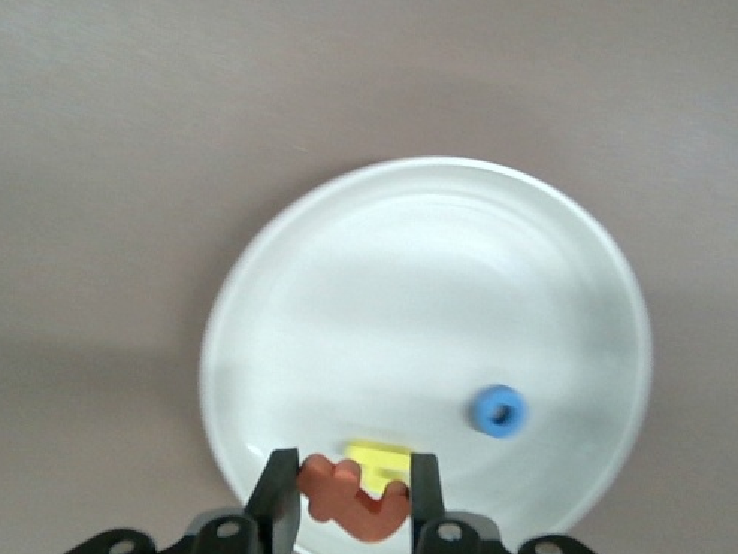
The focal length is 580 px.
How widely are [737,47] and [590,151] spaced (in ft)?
0.272

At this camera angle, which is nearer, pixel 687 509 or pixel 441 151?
pixel 441 151

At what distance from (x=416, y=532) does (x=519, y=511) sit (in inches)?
7.19

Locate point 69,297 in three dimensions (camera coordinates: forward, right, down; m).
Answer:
(0.259, -0.132, 0.009)

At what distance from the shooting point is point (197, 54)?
24.2 centimetres

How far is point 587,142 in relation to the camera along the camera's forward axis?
0.261 meters

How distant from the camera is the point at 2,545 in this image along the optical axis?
28.0 cm

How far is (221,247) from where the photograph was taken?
0.849 feet

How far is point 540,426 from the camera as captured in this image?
0.281 metres

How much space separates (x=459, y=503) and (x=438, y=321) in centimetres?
9.5

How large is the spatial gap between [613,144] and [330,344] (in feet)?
0.524

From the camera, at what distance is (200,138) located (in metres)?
0.249

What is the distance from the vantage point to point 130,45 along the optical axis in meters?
0.240

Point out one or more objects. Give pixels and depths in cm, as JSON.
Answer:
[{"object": "beige plate", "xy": [422, 238], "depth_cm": 25.8}]

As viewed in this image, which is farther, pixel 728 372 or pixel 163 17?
pixel 728 372

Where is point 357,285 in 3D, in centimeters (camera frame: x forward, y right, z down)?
(26.1, -0.5, 0.4)

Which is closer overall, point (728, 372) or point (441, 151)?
point (441, 151)

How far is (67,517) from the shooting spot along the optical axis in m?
0.279
